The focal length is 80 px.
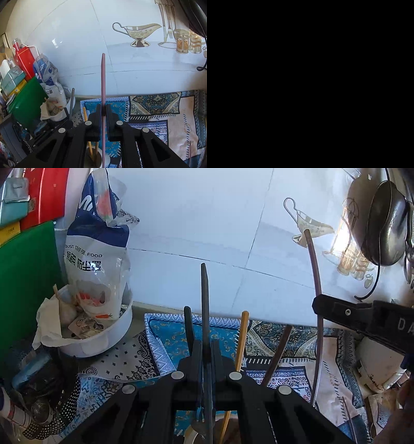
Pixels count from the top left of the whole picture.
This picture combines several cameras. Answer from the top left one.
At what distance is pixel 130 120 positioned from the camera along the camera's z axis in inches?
11.94

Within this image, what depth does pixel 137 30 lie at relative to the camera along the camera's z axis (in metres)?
0.174

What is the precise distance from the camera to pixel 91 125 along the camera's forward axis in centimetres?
7.3

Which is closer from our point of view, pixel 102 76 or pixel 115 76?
pixel 102 76

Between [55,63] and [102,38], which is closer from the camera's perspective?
[102,38]

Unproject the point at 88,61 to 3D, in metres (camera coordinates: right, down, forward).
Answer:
(-0.050, -0.079, 0.285)

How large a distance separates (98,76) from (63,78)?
0.192 meters

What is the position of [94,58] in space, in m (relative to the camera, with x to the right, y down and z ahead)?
(-0.031, -0.085, 0.272)

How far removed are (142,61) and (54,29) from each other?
324mm

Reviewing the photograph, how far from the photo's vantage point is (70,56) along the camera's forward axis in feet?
0.946

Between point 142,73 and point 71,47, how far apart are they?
25.7cm

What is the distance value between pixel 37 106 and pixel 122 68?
0.471 meters

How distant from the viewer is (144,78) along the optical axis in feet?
0.870

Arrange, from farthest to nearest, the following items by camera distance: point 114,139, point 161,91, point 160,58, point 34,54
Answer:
point 34,54 → point 161,91 → point 160,58 → point 114,139

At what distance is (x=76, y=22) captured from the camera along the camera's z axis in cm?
19.5

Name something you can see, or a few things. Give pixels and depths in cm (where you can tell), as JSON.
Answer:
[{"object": "patterned cloth", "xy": [165, 111], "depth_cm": 26.9}, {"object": "cup", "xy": [99, 166]}, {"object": "pink utensil", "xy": [103, 78], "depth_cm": 12.9}]

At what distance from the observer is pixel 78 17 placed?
181 mm

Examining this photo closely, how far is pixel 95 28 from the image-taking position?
0.654 ft
